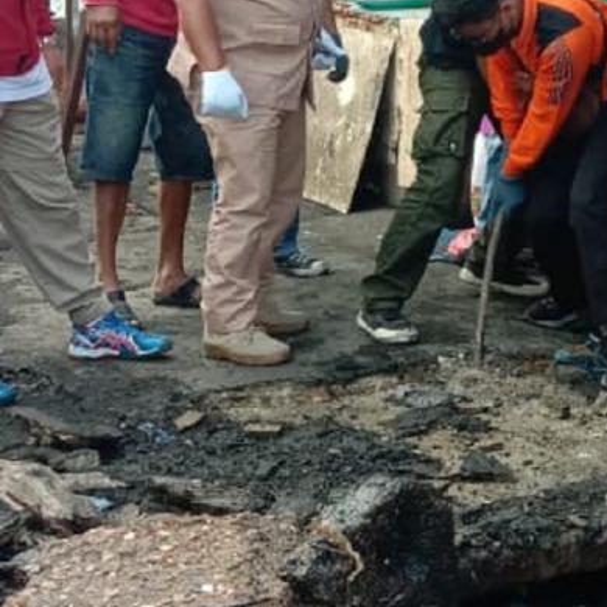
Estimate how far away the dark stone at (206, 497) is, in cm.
475.4
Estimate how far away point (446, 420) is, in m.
5.699
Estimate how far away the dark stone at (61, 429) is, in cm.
536.3
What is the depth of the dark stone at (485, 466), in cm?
519.1
